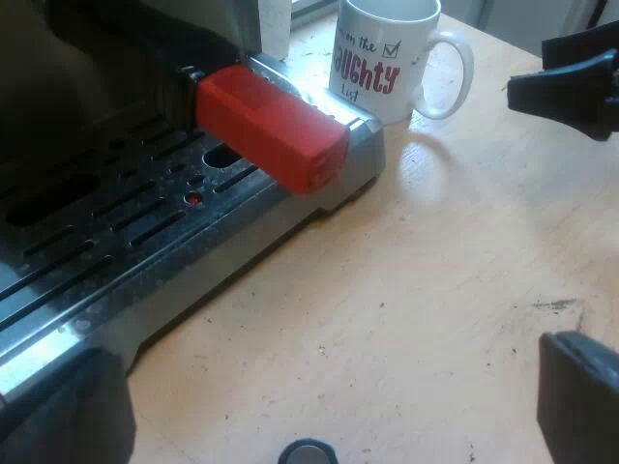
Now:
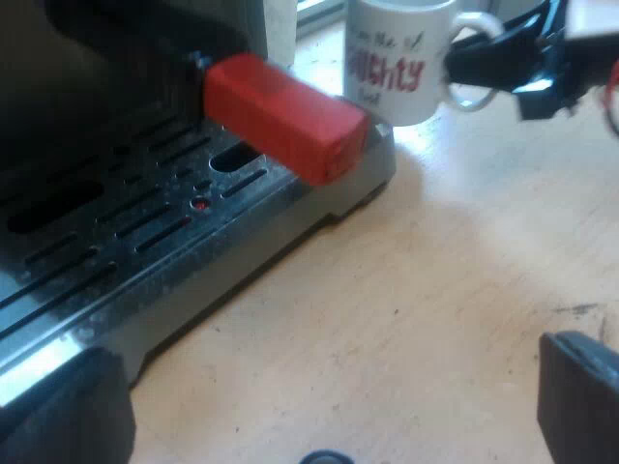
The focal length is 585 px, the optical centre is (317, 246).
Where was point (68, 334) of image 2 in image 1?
[65, 326]
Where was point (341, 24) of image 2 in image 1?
[335, 17]
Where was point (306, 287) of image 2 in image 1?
[295, 280]
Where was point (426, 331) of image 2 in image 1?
[410, 323]
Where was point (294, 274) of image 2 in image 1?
[284, 267]
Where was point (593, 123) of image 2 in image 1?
hidden
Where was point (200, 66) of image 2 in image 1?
[192, 78]
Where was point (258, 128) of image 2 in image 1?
[247, 140]
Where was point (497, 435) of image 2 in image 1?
[475, 424]
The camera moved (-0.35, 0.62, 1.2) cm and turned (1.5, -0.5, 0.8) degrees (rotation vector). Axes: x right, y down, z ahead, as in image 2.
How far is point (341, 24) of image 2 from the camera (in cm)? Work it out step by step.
In image 1: (335, 17)
Lens distortion: small
Corrected for the turn = (335, 17) rotated by (-1.5, 0.5, -0.8) degrees = (337, 34)
Shift in y = 34 - 24 = 10 px
Pixels from centre = 34 - 246 = -212 px
Depth = (focal length * move down - pixels from centre * move ahead) / shift = (585 * 0.62 - (-212) * 1.2) / 10 = (362.7 - (-254.4)) / 10 = 617.1 / 10 = 61.7 cm
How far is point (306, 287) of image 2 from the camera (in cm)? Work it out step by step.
In image 1: (295, 280)
Lens distortion: small
Corrected for the turn = (295, 280) rotated by (-1.5, 0.5, -0.8) degrees = (301, 296)
Shift in y = 296 - 287 = 9 px, too small to triangulate
Depth by eye ≈ 36.3 cm
